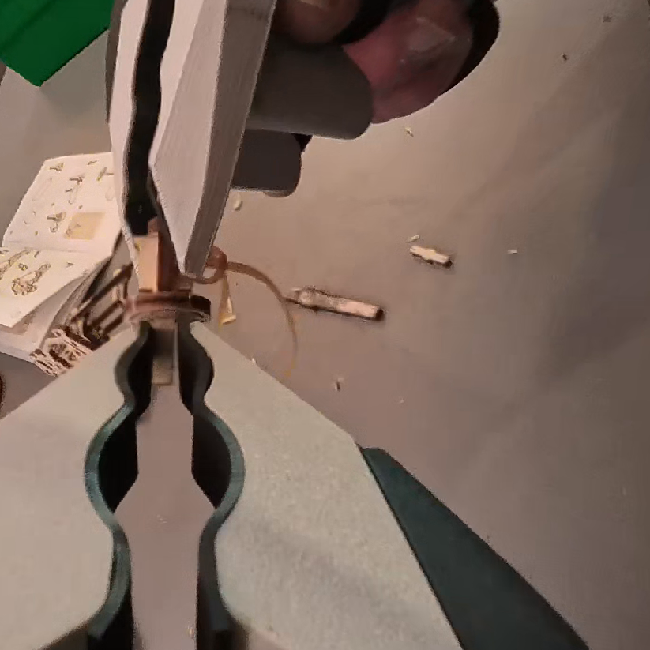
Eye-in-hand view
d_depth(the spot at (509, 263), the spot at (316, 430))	17.3 cm
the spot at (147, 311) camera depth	14.4 cm
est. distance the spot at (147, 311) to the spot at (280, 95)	6.3 cm
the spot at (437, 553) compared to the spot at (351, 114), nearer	the spot at (437, 553)
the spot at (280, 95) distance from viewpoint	16.3 cm
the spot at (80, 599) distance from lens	6.5 cm
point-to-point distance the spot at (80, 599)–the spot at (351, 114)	14.6 cm
